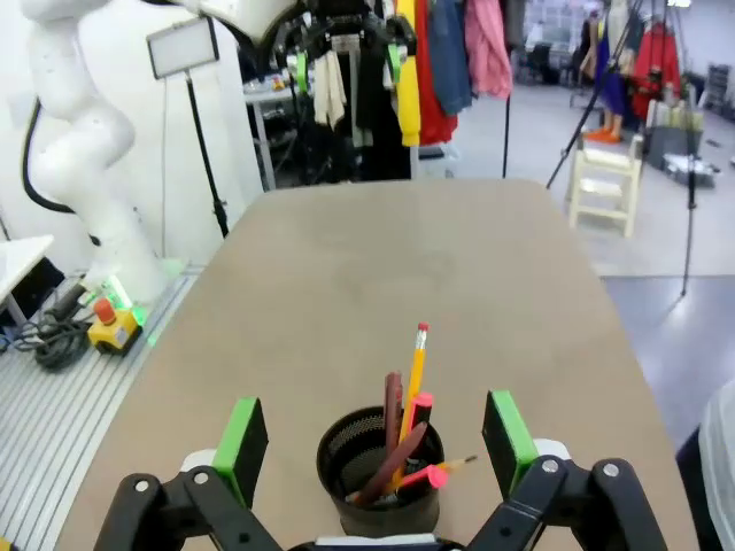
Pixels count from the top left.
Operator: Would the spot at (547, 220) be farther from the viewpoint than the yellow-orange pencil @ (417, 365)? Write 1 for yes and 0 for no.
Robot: 1
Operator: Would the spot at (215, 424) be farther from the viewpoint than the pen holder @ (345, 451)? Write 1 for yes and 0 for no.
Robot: 1
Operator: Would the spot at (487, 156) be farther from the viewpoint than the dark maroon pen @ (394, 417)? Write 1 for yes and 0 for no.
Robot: 1
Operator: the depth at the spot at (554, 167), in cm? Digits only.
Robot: 314.9
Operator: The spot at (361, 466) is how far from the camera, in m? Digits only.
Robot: 0.306
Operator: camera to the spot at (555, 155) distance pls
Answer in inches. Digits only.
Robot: 131.6
